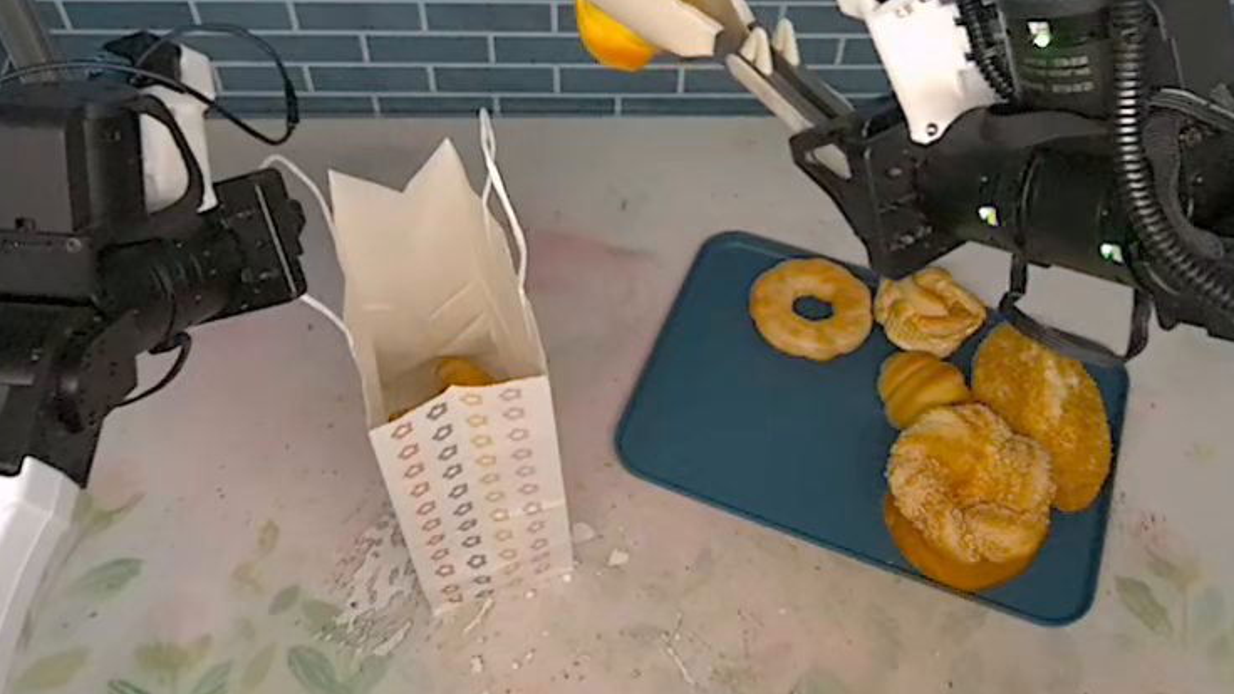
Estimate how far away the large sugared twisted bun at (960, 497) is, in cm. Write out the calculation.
Edge pixels: (885, 452), (1034, 542)
Physical size ≈ 11.8 cm
Size in pixels = √((1034 − 885)² + (542 − 452)²) = 174 px
Focal length ≈ 1230 px
Distance = focal length × physical size / size in pixels = 1230 × 11.8 / 174 = 83.4 cm
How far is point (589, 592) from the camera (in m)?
0.928
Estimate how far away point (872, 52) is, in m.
0.520
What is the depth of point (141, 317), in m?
0.549
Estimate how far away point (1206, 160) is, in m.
0.417
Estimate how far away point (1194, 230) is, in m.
0.394
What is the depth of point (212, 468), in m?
0.992
